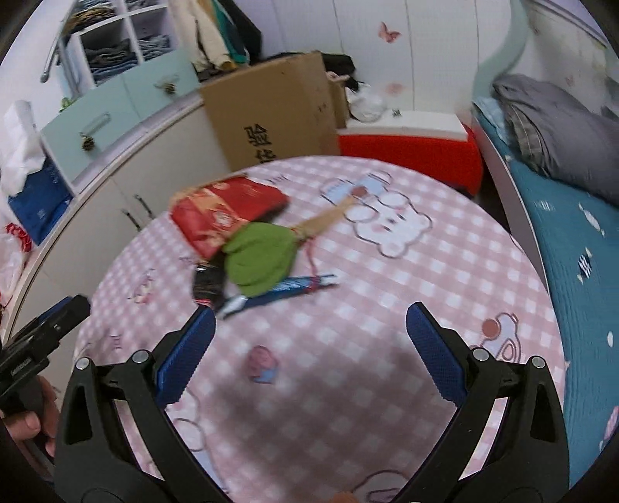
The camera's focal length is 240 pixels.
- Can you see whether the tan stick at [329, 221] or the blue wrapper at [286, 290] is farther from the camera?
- The tan stick.
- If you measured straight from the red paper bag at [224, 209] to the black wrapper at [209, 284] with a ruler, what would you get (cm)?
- 7.7cm.
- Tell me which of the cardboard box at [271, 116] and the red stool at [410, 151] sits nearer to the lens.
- The cardboard box.
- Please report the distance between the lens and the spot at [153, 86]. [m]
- 0.656m.
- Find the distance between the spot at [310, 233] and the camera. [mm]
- 232mm.
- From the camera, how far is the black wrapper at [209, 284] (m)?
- 0.200m.
